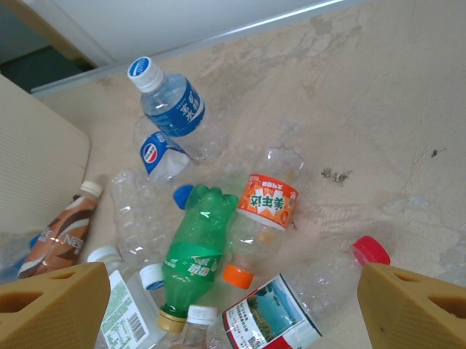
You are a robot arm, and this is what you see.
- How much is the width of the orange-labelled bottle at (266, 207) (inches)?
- 2.1 inches
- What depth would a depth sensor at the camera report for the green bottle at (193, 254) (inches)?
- 11.9 inches
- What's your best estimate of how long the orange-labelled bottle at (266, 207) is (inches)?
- 6.1 inches
